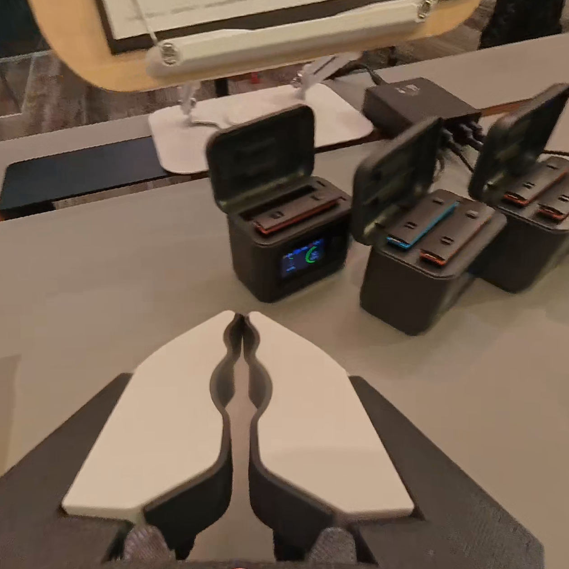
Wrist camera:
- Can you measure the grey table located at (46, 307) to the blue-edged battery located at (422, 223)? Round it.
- 0.25 meters.
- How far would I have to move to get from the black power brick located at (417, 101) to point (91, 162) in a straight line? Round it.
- 0.34 meters.
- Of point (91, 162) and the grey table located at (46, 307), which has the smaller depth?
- The grey table located at (46, 307).
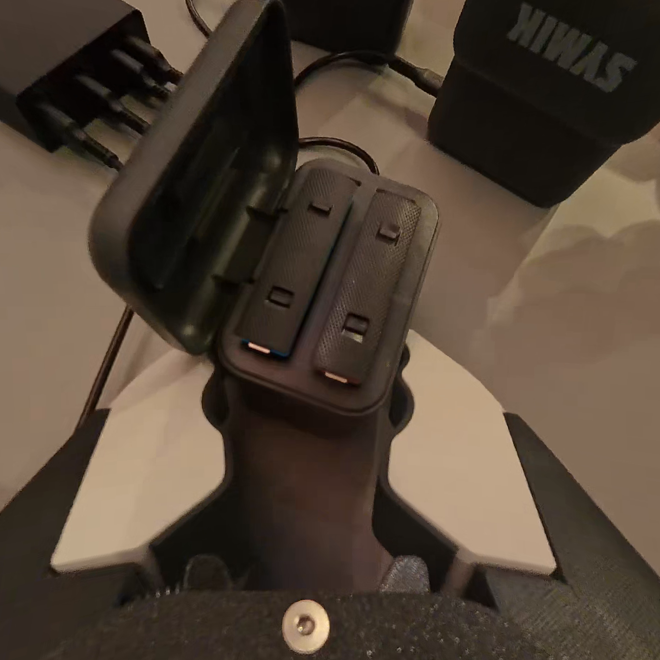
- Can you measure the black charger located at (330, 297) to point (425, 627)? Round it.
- 0.07 meters.
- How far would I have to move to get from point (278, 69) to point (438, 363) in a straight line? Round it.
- 0.09 meters.
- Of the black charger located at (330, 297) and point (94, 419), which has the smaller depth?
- Point (94, 419).
